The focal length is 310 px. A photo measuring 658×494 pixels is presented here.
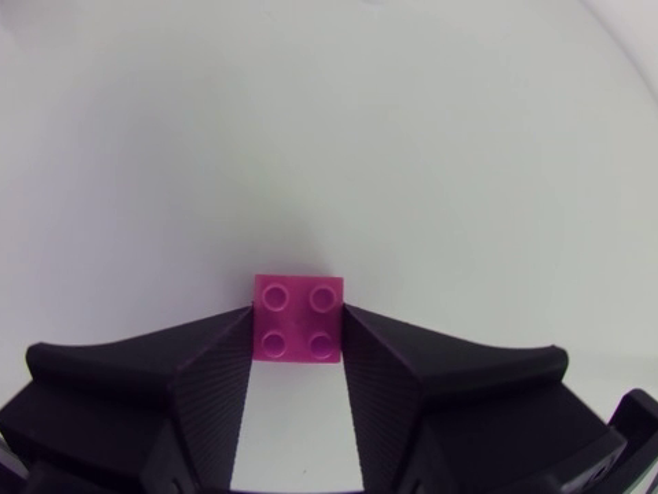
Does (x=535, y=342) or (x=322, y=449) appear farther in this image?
(x=535, y=342)

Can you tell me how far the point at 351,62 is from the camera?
0.143 metres

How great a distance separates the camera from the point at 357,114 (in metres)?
0.139

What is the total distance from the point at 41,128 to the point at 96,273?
0.340ft

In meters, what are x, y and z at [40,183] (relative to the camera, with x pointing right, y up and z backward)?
(-0.156, 0.033, -0.112)

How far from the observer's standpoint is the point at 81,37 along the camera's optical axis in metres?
0.124

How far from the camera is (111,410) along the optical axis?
1.37 inches

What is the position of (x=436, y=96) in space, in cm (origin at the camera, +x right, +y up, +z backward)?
(6.0, 8.0, -14.8)

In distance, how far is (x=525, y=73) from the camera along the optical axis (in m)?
0.164

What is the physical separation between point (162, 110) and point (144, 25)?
0.076 m

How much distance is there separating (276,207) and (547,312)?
15.7 centimetres

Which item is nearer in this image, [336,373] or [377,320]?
[377,320]

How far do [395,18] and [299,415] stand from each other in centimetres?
22.2

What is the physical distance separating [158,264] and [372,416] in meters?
0.104

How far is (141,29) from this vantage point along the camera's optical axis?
130 millimetres

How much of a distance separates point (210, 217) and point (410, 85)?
0.121 meters

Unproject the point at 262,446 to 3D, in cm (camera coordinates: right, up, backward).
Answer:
(-2.7, -8.9, -11.6)

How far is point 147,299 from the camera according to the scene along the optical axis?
0.382 feet

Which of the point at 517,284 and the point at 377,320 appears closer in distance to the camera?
the point at 377,320

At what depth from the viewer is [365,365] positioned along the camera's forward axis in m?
0.075

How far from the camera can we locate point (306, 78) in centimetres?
13.9
